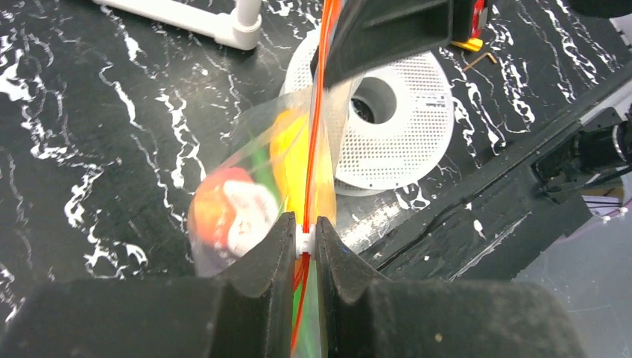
> Find the distance between the spot at pixel (345, 252) and the camera. No need to be exact.
10 cm.
> Tell me how far into the scene the spot at pixel (67, 218) sits, measured from the camera. No need to be exact.
33 cm.
> For the spot at pixel (574, 58) and the spot at pixel (414, 224), which is farther from the camera?
The spot at pixel (574, 58).
> Let me know the depth of the spot at pixel (434, 121). No need to be exact.
37 cm.
> Estimate depth: the spot at pixel (449, 342). No need to be exact.
3 cm.
